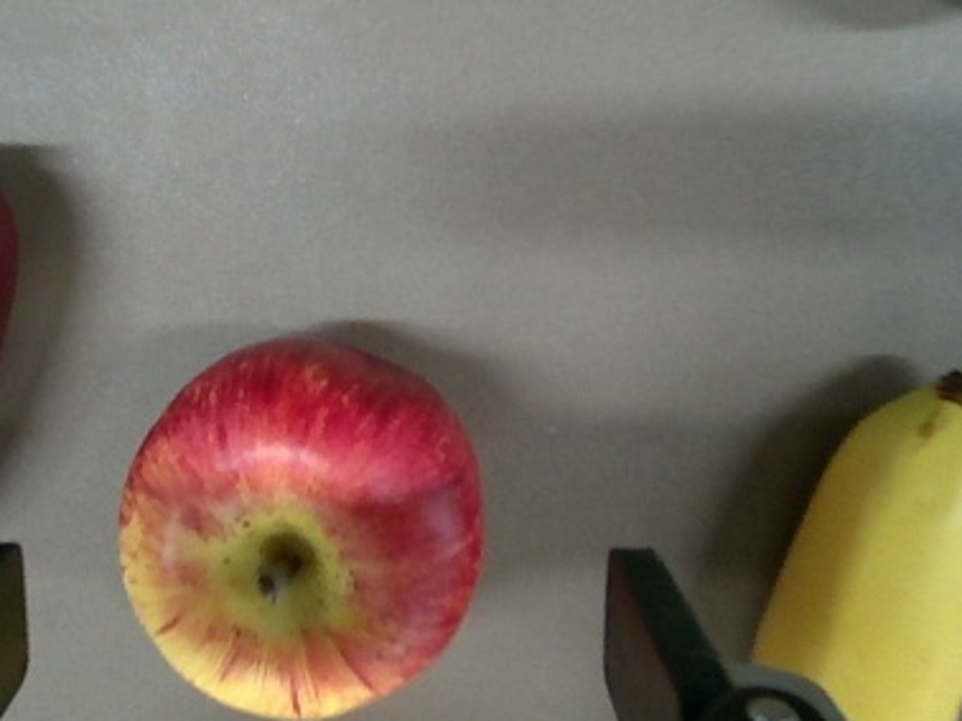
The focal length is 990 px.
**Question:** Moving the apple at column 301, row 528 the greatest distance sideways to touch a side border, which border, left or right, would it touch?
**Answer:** right

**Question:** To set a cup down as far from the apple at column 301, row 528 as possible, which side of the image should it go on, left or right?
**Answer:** right

